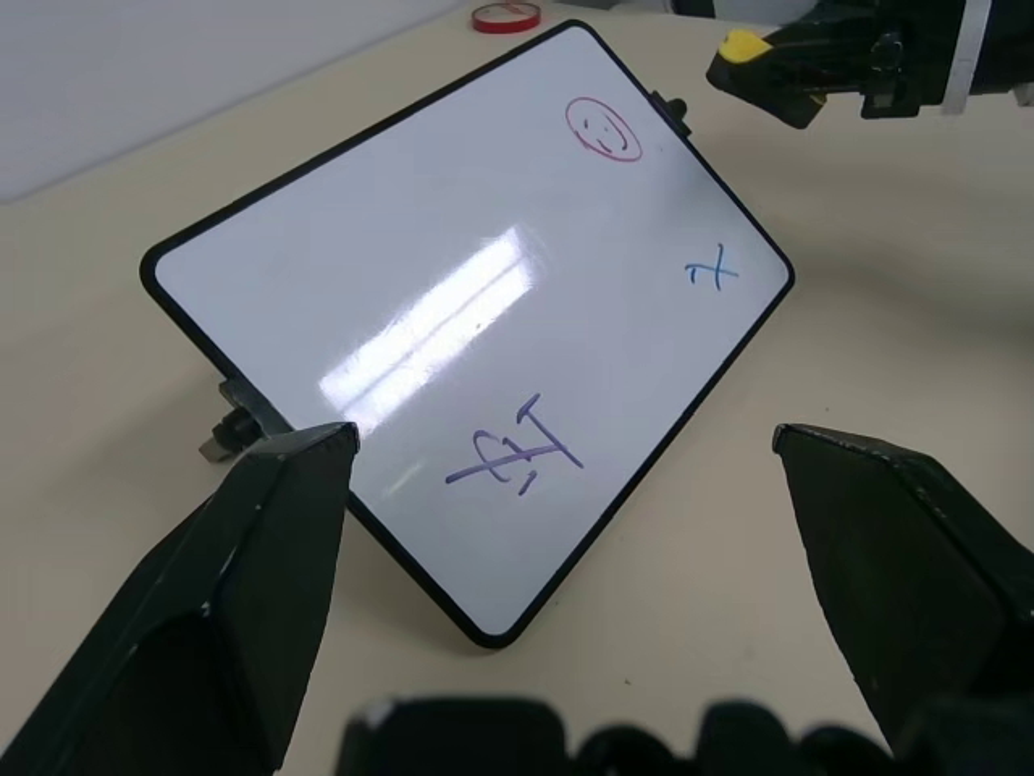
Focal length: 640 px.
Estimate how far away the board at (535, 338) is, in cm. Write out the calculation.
True span ≈ 20.6 cm
Edges: (350, 140), (651, 462)
Span in the image = √((651 − 350)² + (462 − 140)²) = 441 px
Depth = focal length × true span / span in the image = 640 × 20.6 / 441 = 29.9 cm
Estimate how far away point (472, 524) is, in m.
0.258
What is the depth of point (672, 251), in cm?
35.7
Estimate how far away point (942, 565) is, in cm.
6.6
